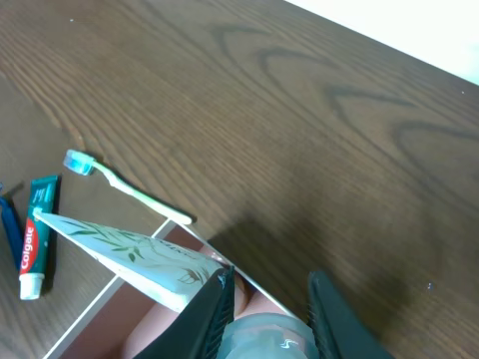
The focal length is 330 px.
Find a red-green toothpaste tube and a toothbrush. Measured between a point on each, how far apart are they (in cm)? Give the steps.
Red-green toothpaste tube: pixel (44, 184), depth ≈ 39.2 cm
Toothbrush: pixel (80, 163), depth ≈ 39.6 cm
Difference in the image plane ≈ 5.0 cm
Depth difference = 39.6 - 39.2 = 0.4 cm
Straight-line distance = √(difference in the image plane² + depth difference²) = √(5.0² + 0.4²) = 5.0 cm
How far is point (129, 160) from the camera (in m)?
0.402
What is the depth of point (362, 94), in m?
0.392
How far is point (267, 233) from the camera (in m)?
0.338
